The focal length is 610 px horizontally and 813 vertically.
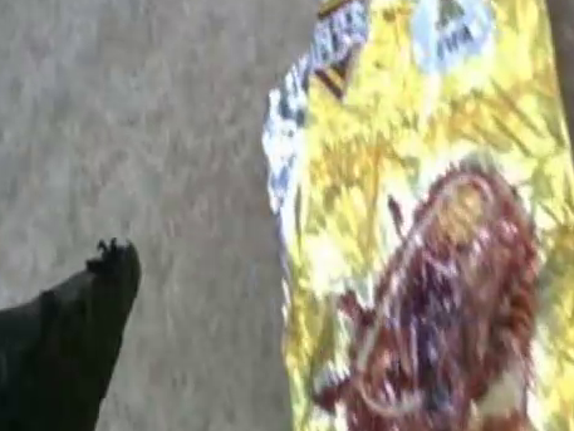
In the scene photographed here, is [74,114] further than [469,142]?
Yes

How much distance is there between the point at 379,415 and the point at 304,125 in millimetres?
58

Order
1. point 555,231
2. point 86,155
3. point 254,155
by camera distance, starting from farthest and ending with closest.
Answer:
point 86,155 → point 254,155 → point 555,231

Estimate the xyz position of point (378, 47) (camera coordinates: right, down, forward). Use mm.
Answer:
(23, -30, 149)

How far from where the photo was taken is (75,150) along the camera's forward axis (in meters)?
0.213

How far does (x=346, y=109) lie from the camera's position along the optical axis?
15.1 cm

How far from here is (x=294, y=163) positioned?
0.157 meters

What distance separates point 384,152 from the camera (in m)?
0.143

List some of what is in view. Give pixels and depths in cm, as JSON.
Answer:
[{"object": "gold-brown foil wrapper", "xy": [440, 307], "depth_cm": 13.0}]

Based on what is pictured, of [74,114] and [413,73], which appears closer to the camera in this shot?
[413,73]

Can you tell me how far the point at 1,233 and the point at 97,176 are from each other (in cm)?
4.5

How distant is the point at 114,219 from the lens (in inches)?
7.88

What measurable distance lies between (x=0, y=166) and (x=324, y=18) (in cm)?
13.5

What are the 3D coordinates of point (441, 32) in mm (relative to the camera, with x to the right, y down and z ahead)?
(36, -32, 142)

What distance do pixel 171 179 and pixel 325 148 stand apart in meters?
0.060

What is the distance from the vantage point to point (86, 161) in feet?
0.689

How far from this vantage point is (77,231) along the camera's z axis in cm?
20.7

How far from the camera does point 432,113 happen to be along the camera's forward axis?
139mm
